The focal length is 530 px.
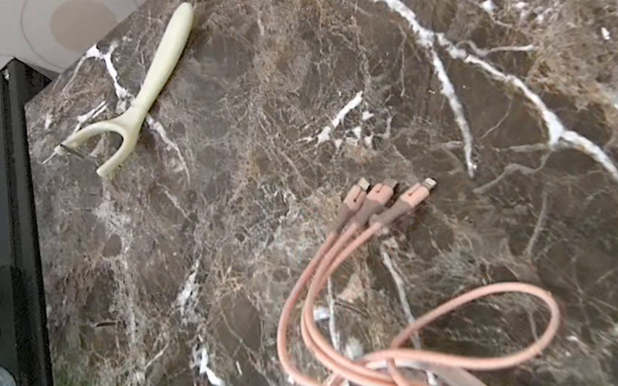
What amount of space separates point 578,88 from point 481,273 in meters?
0.101

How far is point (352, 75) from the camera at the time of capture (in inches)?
12.95

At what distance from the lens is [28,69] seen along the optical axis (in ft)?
1.815

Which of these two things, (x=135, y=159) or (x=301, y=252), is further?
(x=135, y=159)

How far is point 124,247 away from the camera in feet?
1.254

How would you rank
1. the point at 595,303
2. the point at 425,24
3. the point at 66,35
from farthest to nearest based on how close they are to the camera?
the point at 66,35 → the point at 425,24 → the point at 595,303

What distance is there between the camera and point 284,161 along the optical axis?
1.098 feet

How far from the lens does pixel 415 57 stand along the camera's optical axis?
12.13 inches

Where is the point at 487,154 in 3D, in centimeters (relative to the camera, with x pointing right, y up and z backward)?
(9.4, 1.9, -26.4)

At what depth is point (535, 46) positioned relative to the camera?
26.9 centimetres

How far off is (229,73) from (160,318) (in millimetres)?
161

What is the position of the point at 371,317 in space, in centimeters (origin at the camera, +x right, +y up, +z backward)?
(3.4, -5.8, -27.0)

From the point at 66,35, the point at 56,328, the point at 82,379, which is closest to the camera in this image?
the point at 82,379

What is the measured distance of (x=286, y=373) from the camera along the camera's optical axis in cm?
28.6

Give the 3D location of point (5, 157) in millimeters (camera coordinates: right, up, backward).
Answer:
(-249, 31, -490)

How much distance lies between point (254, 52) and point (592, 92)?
0.230m

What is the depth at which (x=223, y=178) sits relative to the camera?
0.356m

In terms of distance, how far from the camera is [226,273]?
328mm

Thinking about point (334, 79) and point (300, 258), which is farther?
point (334, 79)

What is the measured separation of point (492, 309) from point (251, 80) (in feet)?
0.726

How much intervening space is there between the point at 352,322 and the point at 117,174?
22.3 centimetres

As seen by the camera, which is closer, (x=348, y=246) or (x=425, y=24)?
(x=348, y=246)
